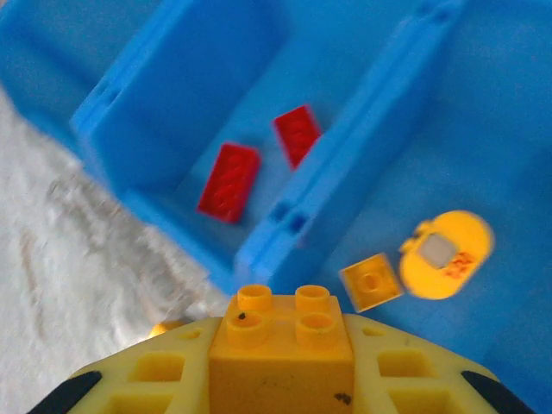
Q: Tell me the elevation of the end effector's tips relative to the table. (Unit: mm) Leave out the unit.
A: 181
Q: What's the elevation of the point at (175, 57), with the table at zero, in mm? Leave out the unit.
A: 96
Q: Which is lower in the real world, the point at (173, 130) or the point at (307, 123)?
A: point at (307, 123)
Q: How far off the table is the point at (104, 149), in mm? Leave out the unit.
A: 98
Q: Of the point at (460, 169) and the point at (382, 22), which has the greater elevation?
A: point at (382, 22)
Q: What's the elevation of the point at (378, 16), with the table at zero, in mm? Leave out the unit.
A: 62
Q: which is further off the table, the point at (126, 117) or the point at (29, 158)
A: point at (126, 117)
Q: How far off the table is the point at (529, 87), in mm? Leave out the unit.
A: 55
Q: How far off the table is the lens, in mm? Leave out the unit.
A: 277
